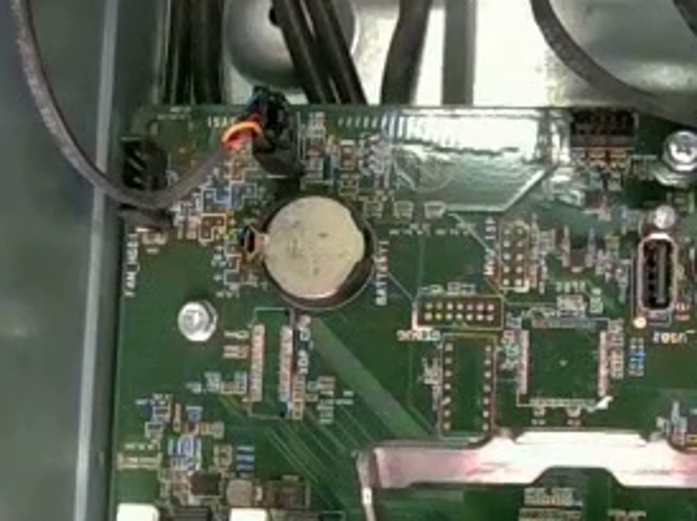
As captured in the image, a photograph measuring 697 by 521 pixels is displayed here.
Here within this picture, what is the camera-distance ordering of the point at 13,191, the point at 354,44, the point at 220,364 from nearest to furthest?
the point at 13,191, the point at 220,364, the point at 354,44

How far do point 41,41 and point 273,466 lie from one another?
3.38 inches

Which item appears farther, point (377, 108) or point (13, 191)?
point (377, 108)

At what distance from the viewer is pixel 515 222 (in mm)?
198

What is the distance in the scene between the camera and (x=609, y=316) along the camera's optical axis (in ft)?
0.624

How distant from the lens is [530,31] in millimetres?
220

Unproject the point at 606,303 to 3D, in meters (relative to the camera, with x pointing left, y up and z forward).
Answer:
(-0.050, -0.008, 0.191)

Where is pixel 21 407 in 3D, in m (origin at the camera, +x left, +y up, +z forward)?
(0.055, -0.026, 0.180)

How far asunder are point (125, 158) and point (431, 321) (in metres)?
0.066

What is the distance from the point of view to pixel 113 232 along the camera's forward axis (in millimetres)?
211

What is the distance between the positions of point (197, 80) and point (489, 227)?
75mm

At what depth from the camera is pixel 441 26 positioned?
22.5cm

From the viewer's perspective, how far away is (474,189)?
0.200 m

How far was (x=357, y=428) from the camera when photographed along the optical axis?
0.641ft

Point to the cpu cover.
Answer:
(581, 453)

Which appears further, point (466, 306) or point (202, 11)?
point (202, 11)

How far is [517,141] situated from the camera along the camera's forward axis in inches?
7.90

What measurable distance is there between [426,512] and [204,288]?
6.3cm
